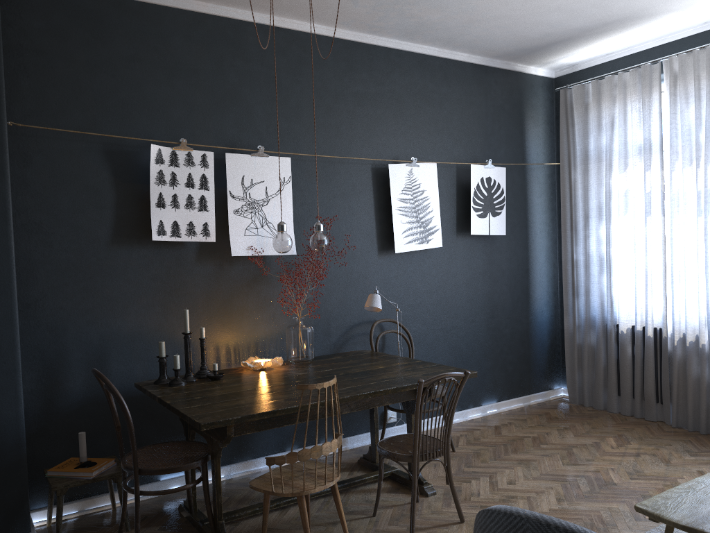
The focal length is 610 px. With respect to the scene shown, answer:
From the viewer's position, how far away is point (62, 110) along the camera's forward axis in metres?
3.41

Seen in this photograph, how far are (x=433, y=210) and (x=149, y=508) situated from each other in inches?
112

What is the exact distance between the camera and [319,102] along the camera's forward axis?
170 inches

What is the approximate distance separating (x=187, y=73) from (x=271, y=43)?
641 millimetres

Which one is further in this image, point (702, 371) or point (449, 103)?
point (449, 103)

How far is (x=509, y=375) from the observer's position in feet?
17.7

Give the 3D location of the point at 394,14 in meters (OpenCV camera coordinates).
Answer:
(0.27, -1.75, 4.13)

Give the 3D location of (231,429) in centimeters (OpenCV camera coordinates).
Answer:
(-57, 70, 282)

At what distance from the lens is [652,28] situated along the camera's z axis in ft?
15.1

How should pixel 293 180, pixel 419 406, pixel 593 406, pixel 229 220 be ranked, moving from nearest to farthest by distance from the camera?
pixel 419 406, pixel 229 220, pixel 293 180, pixel 593 406

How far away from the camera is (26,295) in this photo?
3.33 metres

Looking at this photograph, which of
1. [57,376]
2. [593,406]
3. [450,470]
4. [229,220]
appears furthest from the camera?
[593,406]

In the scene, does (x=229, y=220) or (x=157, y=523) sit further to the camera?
(x=229, y=220)

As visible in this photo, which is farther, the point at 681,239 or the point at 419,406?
the point at 681,239

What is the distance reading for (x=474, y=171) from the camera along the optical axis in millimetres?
4981

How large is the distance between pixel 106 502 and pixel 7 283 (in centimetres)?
140

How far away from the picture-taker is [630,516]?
125 inches

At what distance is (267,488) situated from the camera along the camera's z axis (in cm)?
276

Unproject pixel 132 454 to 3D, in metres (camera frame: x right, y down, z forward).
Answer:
(-1.02, 0.82, 2.82)

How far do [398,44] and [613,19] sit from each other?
5.04 ft

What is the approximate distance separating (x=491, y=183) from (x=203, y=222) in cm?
249

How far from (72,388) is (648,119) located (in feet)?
14.6

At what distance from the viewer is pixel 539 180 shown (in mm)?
5566
